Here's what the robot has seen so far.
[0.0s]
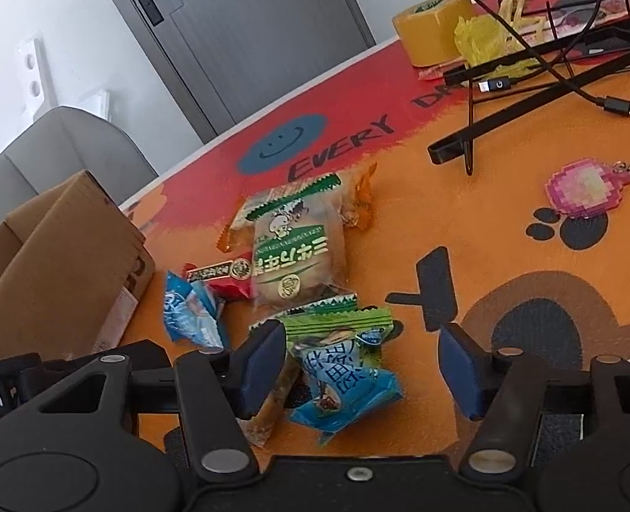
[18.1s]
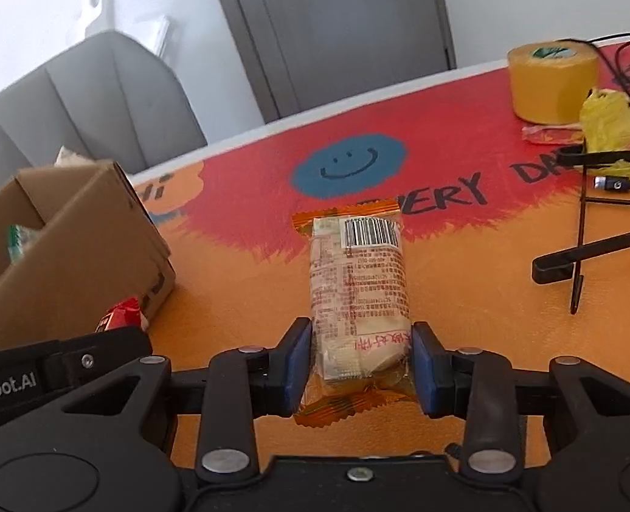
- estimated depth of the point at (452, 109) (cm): 38
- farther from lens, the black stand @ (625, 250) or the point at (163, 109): point at (163, 109)
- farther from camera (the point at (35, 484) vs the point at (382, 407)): point at (382, 407)
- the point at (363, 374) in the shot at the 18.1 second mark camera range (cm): 12
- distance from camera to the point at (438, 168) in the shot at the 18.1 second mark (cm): 32
